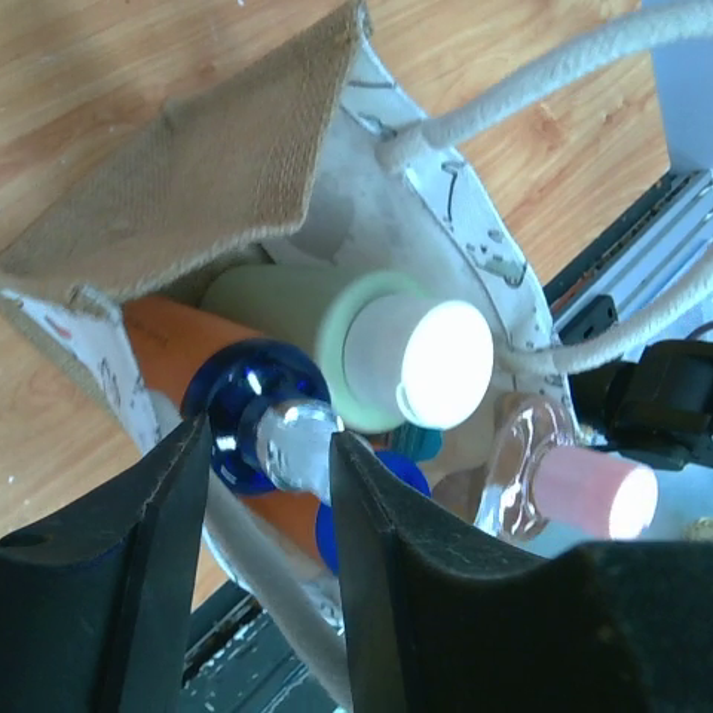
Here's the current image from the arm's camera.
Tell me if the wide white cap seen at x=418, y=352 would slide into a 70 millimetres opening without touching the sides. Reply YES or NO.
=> YES
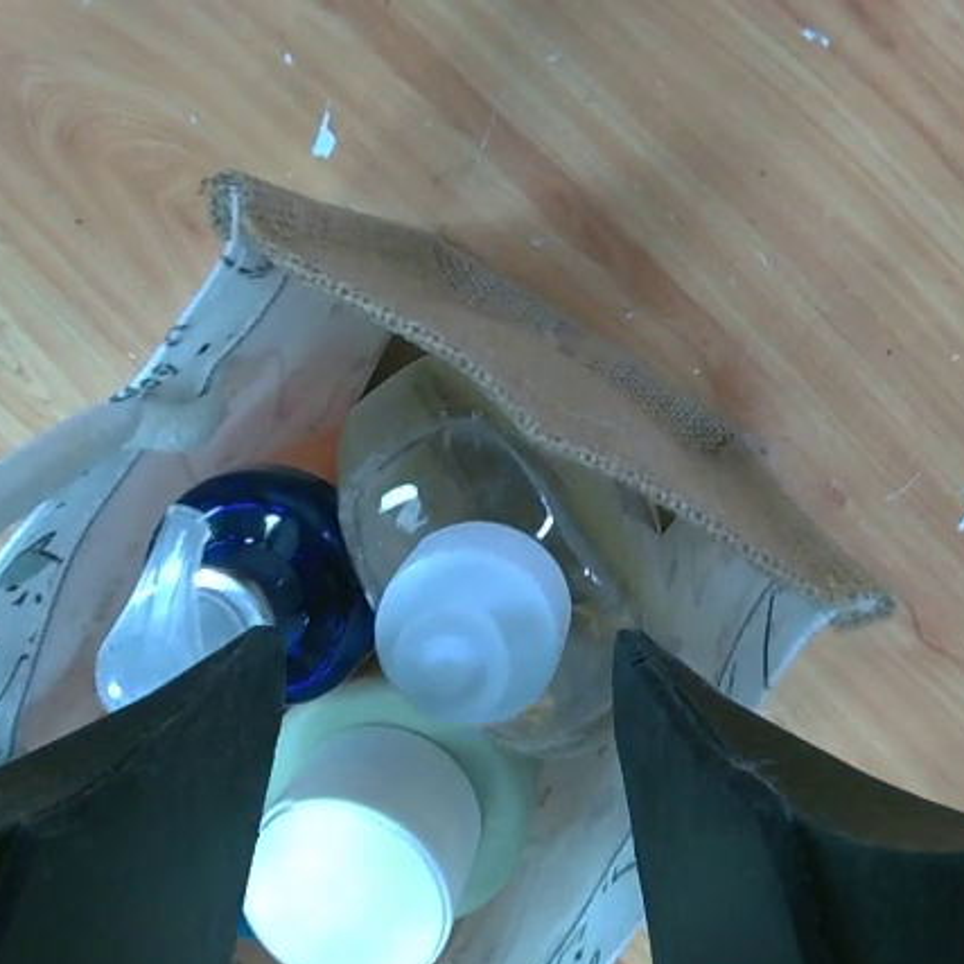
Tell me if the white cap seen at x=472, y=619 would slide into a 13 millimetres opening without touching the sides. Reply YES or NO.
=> NO
